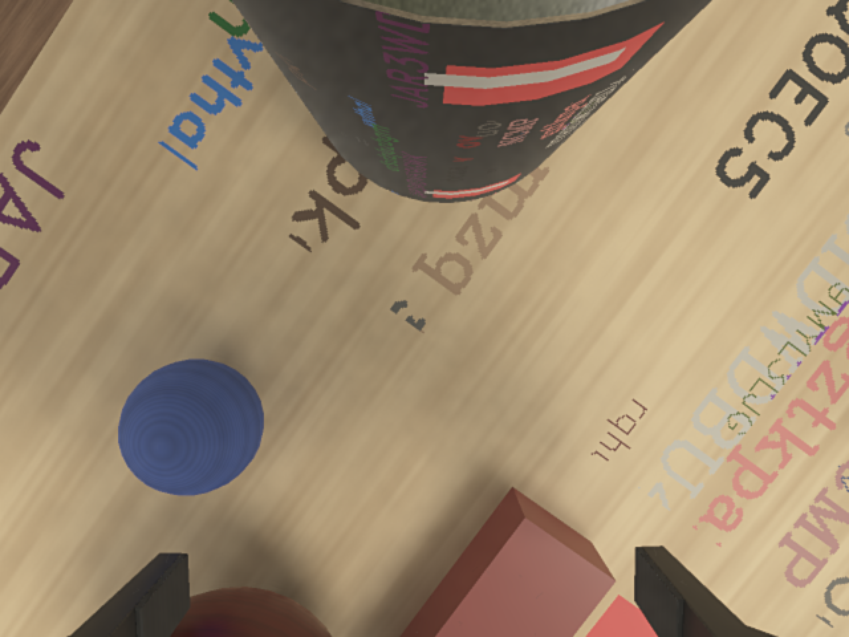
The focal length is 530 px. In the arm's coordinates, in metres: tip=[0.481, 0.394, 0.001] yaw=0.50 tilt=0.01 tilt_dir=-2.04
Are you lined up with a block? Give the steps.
Block: at (518, 579)
Going straight down, the gripper lands at: (415, 507)
Gap right in the picture ~ 0.026 m
Gap up in the picture ~ -0.010 m
Picture right, in the arm's axes = (cos(yaw), sin(yaw)) = (cos(0.50), sin(0.50)) = (0.878, 0.479)
Picture up, in the arm's axes = (-sin(yaw), cos(yaw)) = (-0.479, 0.878)
Move = gap right * picture right + gap up * picture up = 0.026 * (0.878, 0.479) + (-0.010) * (-0.479, 0.878) = (0.028, 0.004) m
Target = tip + move = (0.481, 0.394) + (0.028, 0.004) = (0.509, 0.398) m
Distance to move = sqrt(0.028**2 + 0.004**2) = 0.028 m
Lined up (within 0.02 m)? 0.028 >= 0.02, so no
